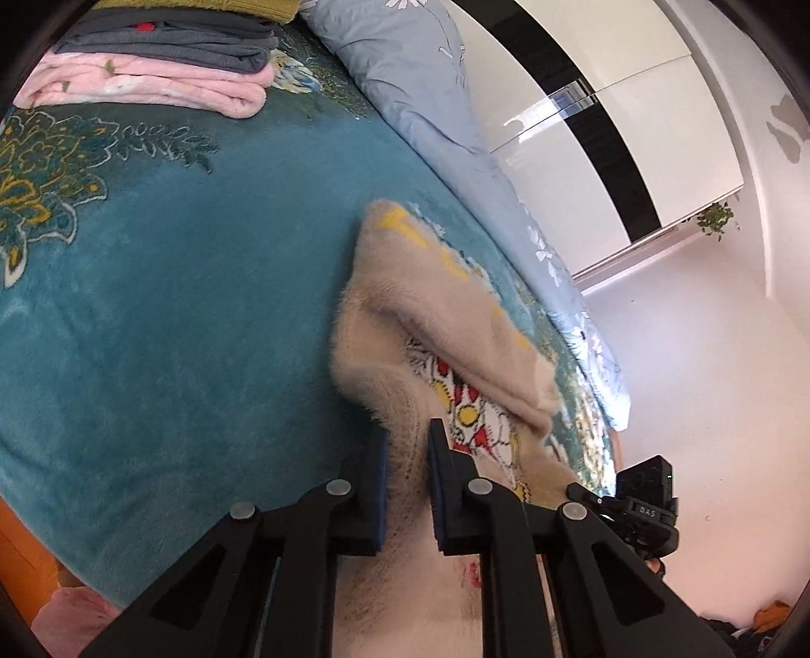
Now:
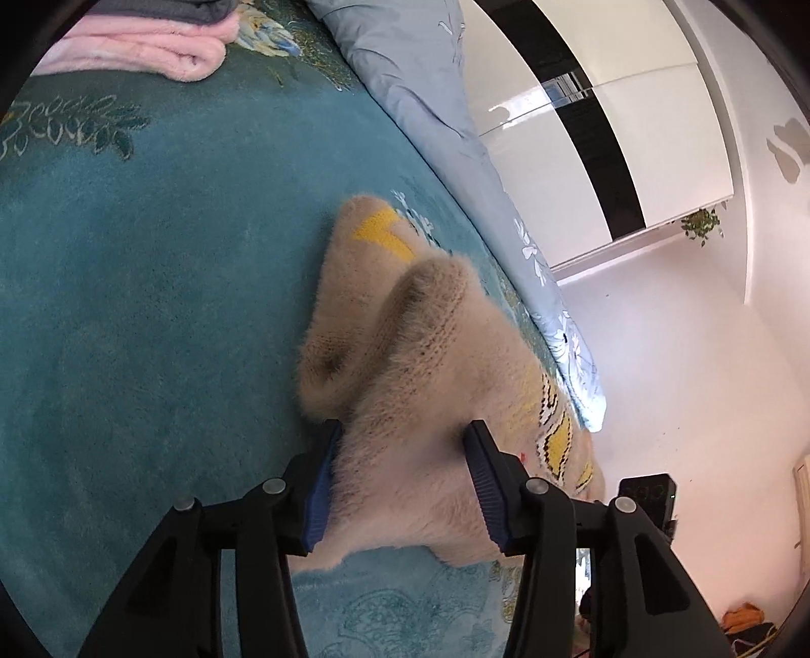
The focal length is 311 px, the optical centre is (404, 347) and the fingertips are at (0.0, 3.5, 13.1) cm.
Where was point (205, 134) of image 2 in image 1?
[260, 157]
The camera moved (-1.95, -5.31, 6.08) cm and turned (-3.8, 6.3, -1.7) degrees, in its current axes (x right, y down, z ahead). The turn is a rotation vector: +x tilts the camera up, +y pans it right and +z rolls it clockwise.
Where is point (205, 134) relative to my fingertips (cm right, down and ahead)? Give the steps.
In image 1: (260, 157)
Lens distortion: too large to triangulate
Estimated depth ≈ 14.4 cm
Right of the camera ≈ -13.8 cm
Down from the camera ≈ -14.8 cm
From the fingertips = (right, down, depth) - fingertips = (-13.8, -14.8, 14.4) - (0.0, 3.5, 13.1) = (-13.8, -18.3, 1.3) cm
Between the fingers? no
